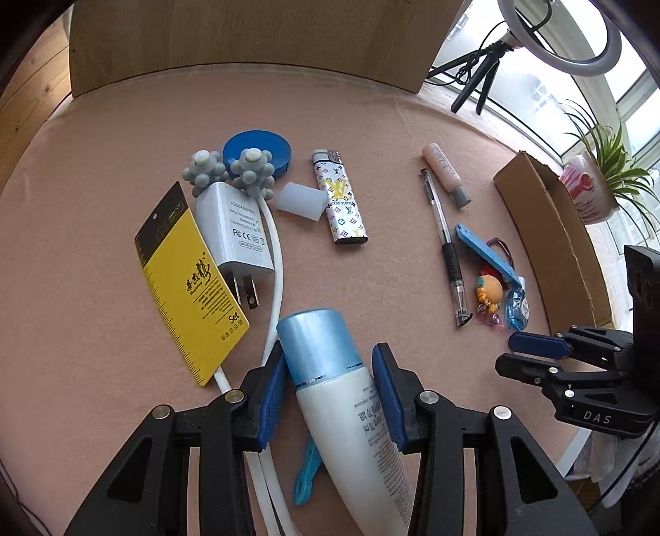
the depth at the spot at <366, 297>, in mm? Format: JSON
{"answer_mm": 156}

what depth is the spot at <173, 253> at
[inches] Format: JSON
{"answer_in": 4.2}

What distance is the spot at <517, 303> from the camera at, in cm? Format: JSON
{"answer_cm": 18.1}

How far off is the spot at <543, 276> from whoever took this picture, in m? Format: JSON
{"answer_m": 0.221}

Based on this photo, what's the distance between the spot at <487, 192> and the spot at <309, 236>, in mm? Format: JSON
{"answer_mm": 242}

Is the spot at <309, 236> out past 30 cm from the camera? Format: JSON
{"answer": false}

